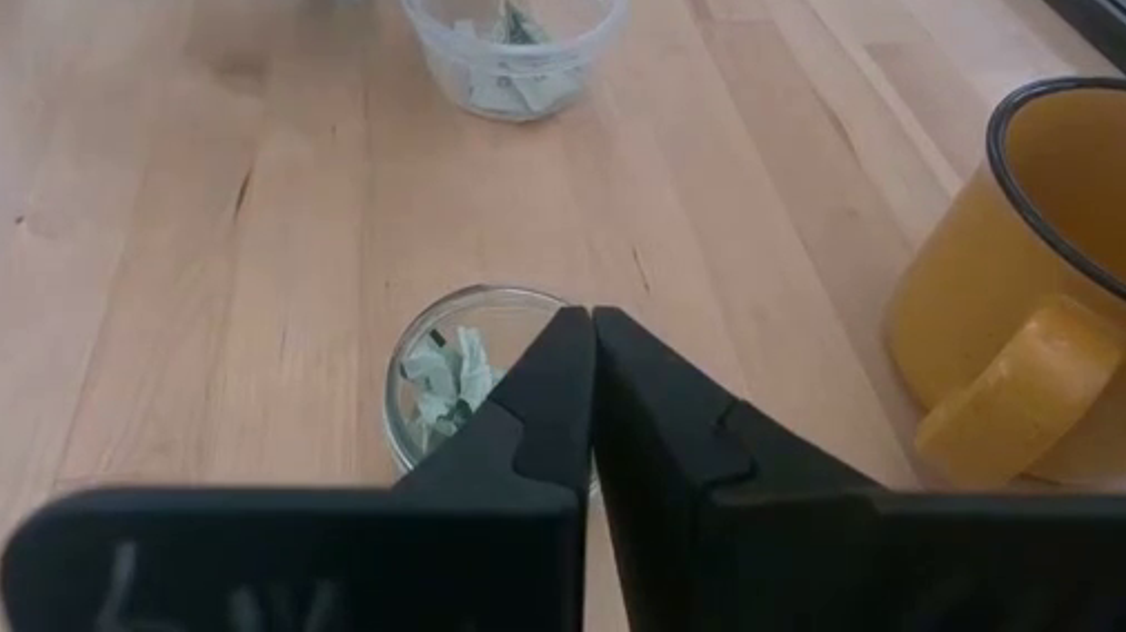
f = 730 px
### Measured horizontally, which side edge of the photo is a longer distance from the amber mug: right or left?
left

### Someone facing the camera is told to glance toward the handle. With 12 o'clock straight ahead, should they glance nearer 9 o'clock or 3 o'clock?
9 o'clock

